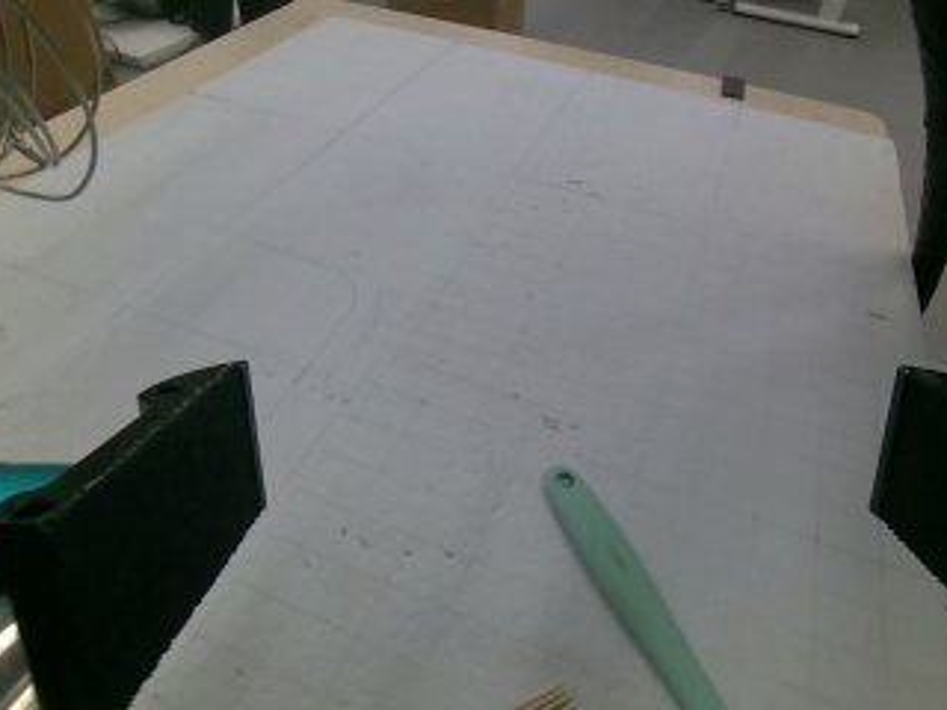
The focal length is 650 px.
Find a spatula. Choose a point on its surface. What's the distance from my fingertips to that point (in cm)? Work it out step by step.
Where the fingertips would meet: at (558, 396), depth ≈ 11.4 cm
Spatula: at (631, 584), depth ≈ 22.4 cm
Forward = object depth - fingertip depth = 22.4 - 11.4 = 11.0 cm
Right of the fingertips ≈ 3.5 cm
Down from the fingertips ≈ 7.3 cm
Distance = √(forward² + right² + down²) = √(11.0² + 3.5² + 7.3²) = 13.7 cm
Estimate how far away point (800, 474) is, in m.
0.269
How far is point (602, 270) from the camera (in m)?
0.356
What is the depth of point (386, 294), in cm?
33.0
